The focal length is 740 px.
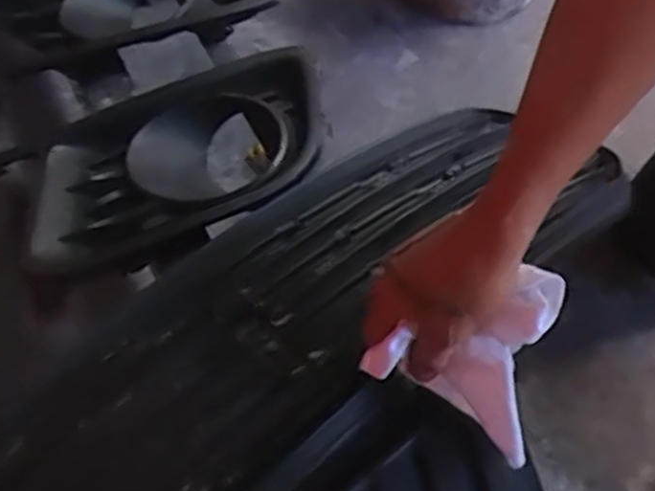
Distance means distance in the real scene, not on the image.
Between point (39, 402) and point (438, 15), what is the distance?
3.137ft

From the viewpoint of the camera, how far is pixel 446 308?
0.462 meters

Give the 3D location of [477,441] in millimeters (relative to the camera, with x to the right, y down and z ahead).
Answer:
(109, 143, 536)

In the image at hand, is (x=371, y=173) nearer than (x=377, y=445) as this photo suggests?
No

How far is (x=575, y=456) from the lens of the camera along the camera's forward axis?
0.892 m

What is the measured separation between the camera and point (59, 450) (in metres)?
0.522

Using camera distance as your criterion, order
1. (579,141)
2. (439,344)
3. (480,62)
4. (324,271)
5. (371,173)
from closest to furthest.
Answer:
1. (579,141)
2. (439,344)
3. (324,271)
4. (371,173)
5. (480,62)

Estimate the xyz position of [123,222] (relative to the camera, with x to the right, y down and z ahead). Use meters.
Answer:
(-0.176, -0.020, 0.652)

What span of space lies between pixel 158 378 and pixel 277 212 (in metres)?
0.170

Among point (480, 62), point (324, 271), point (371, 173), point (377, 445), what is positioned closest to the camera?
point (377, 445)

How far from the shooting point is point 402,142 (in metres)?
0.704

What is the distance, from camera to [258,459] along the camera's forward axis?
20.44 inches

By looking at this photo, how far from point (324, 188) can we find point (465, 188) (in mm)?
128

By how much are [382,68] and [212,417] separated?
36.39 inches

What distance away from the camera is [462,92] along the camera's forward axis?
47.48 inches

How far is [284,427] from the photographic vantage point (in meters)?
0.526

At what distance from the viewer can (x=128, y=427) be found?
53.0cm

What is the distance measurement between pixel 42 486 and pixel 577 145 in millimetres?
410

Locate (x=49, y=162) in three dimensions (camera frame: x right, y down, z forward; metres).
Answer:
(-0.242, -0.073, 0.663)

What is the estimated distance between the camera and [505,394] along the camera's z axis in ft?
1.601

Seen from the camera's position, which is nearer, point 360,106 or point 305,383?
point 305,383

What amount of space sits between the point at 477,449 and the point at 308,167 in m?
0.281

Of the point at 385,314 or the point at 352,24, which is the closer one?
the point at 385,314
